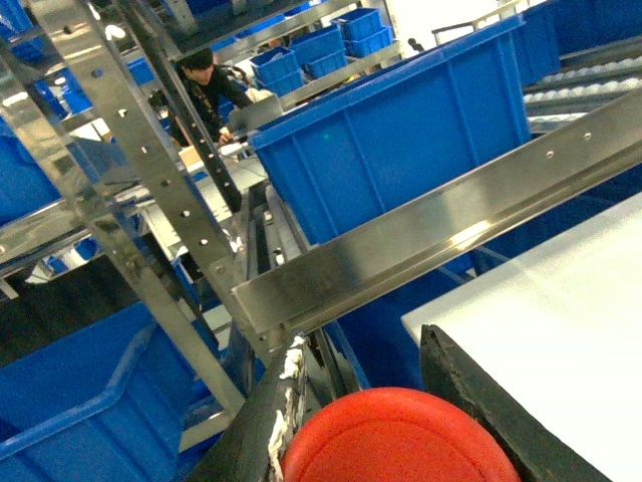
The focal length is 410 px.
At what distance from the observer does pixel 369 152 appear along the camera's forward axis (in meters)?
0.484

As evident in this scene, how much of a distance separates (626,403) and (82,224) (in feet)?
2.049

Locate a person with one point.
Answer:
(206, 84)

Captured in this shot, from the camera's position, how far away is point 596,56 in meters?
0.973

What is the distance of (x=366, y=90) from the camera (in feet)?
1.464

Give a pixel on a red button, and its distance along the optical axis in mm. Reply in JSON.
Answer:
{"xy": [396, 442], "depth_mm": 67}

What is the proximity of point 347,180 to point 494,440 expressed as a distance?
0.442 metres

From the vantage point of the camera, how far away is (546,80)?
3.469 feet

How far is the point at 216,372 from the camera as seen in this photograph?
23.86 inches

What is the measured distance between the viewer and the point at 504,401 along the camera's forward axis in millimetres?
69

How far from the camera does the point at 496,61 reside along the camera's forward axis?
48.3cm

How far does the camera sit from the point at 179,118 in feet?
3.635

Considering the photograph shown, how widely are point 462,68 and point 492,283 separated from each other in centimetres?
29.6

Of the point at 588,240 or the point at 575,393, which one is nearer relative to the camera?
the point at 575,393

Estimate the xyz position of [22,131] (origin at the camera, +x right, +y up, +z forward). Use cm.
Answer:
(-33.4, 12.8, 43.9)

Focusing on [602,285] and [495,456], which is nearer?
[495,456]

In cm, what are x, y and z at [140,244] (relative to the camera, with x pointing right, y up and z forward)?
(-25.1, 0.5, 53.9)

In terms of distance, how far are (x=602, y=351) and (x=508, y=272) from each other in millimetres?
178

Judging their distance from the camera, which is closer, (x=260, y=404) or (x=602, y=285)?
(x=260, y=404)
